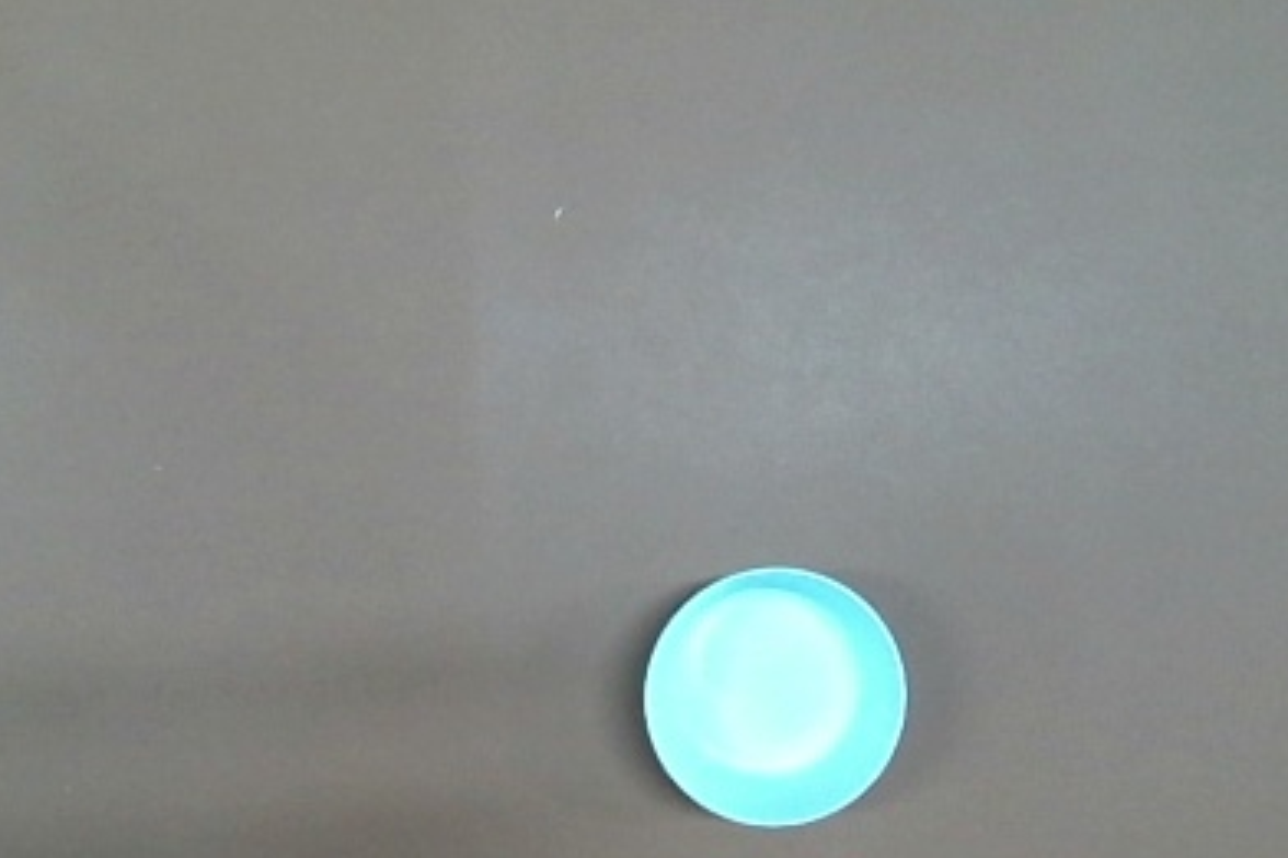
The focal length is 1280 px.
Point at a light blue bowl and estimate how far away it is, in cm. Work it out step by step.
Location: (777, 668)
Edges: (645, 698), (905, 698)
Apparent span = 905 − 645 = 260 px
Actual span ≈ 12.1 cm
Distance = focal length × actual span / apparent span = 1280 × 12.1 / 260 = 59.6 cm
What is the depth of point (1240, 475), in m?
0.609
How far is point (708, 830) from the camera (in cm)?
62.8
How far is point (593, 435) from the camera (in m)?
0.608
